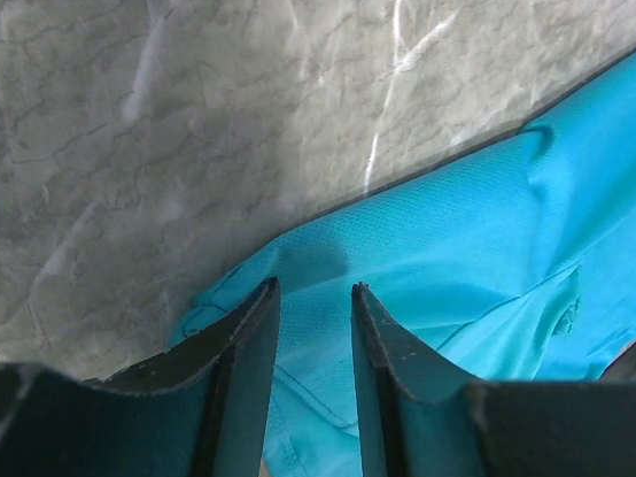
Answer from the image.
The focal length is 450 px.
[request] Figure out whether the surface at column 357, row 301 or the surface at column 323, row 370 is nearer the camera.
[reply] the surface at column 357, row 301
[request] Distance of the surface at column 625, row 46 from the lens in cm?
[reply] 21 centimetres
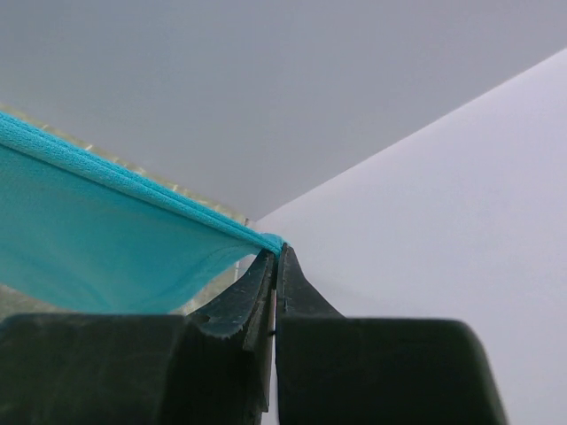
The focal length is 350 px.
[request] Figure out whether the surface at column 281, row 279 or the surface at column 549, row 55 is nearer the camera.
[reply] the surface at column 281, row 279
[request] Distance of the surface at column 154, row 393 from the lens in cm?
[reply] 3 centimetres
